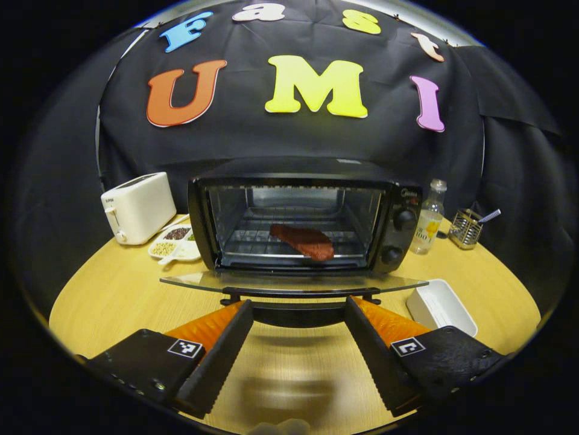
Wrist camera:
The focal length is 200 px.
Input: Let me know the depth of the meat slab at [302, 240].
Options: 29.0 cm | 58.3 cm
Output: 29.0 cm
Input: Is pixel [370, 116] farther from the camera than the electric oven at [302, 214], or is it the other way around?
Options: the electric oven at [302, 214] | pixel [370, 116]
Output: pixel [370, 116]
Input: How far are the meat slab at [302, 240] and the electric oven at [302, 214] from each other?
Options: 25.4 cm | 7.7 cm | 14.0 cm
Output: 14.0 cm
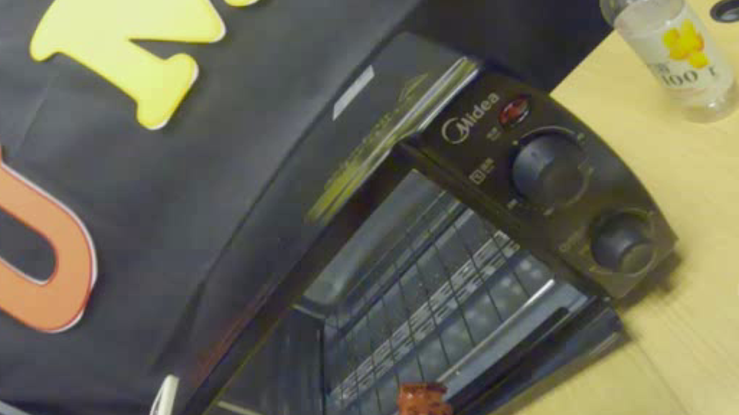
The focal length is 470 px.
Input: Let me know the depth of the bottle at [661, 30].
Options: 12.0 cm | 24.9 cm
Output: 24.9 cm
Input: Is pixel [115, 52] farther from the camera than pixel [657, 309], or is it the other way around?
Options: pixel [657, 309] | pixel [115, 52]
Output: pixel [115, 52]
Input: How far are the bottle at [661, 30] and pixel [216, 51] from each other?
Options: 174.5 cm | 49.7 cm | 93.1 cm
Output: 49.7 cm
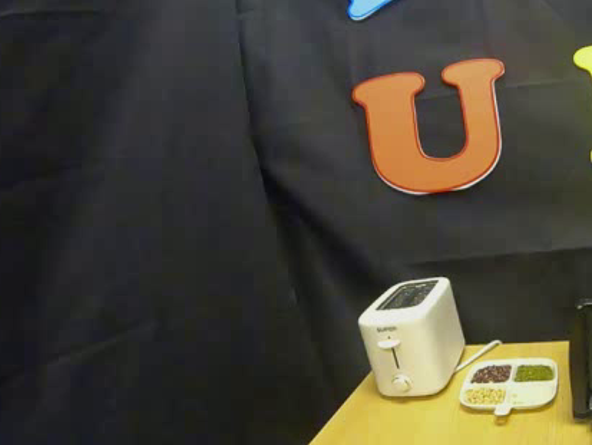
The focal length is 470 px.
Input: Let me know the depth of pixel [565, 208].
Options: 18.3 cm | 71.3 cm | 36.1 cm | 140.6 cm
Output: 71.3 cm
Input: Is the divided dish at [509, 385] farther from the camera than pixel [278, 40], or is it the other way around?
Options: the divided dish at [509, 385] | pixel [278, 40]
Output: pixel [278, 40]
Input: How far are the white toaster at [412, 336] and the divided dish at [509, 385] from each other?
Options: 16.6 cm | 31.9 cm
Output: 16.6 cm
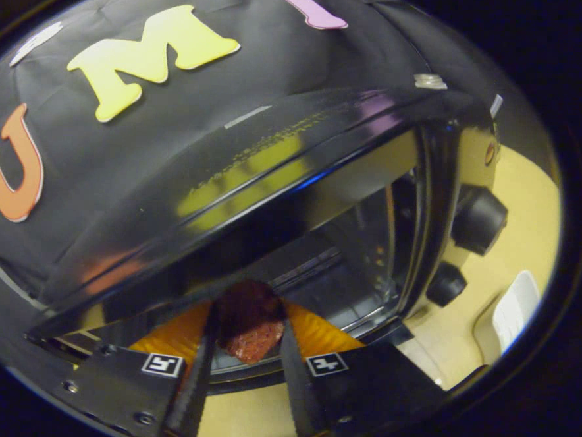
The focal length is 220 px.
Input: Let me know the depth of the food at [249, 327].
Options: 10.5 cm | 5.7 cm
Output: 10.5 cm
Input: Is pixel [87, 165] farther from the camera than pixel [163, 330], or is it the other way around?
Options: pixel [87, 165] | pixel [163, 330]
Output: pixel [87, 165]
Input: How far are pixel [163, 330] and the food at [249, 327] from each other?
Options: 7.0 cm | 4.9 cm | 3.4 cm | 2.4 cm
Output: 4.9 cm
